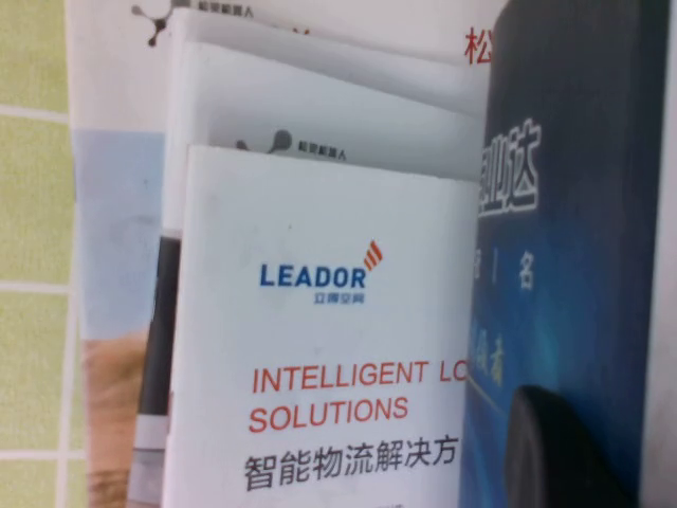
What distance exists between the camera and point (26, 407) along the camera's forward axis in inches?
7.61

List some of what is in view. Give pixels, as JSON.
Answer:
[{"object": "dark blue book", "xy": [571, 212]}]

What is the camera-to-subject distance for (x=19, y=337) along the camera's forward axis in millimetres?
192

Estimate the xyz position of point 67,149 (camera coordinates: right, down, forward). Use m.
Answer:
(-0.079, -0.034, 0.193)

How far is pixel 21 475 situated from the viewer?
0.635ft

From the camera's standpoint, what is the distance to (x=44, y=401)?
0.20m

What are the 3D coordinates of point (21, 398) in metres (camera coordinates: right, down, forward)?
(-0.092, 0.041, 0.193)

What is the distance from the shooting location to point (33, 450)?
0.19m

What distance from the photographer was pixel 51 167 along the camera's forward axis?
192mm

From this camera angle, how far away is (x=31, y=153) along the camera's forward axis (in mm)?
190

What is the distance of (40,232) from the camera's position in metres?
0.19

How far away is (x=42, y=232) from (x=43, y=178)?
0.63 inches
